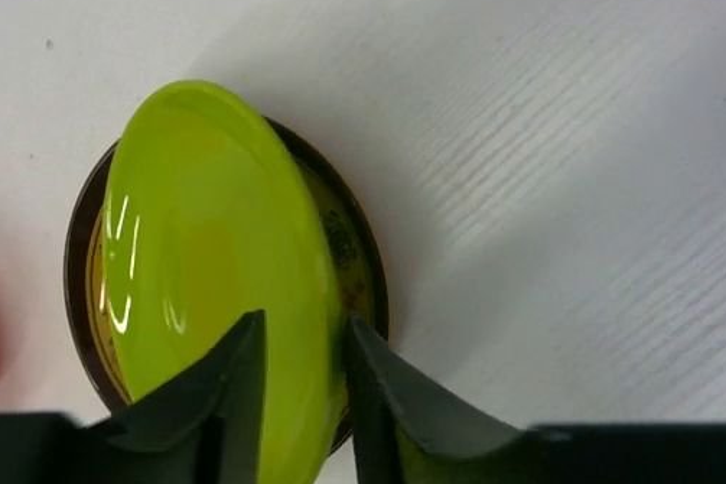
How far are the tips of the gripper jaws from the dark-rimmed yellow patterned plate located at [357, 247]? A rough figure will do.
Approx. 0.05 m
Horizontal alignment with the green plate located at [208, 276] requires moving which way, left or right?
Left
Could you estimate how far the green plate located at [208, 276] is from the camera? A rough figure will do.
Approx. 0.21 m
